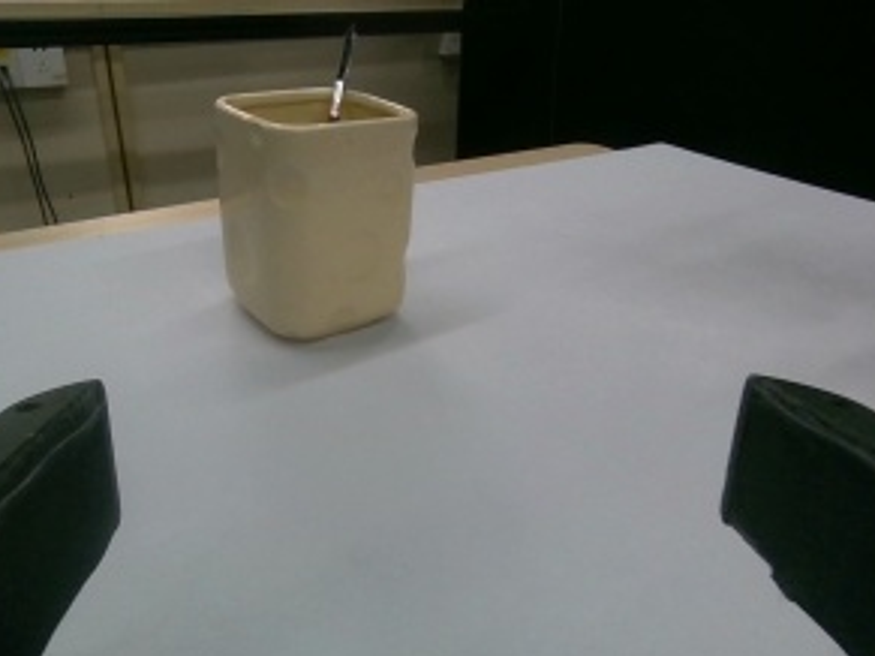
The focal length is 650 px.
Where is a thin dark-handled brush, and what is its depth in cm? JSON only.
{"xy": [341, 79], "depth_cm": 34.6}
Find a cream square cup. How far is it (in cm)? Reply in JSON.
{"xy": [317, 212], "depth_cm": 29.4}
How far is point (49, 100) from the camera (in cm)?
132.4
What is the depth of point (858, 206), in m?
0.55
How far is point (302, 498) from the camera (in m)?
0.24
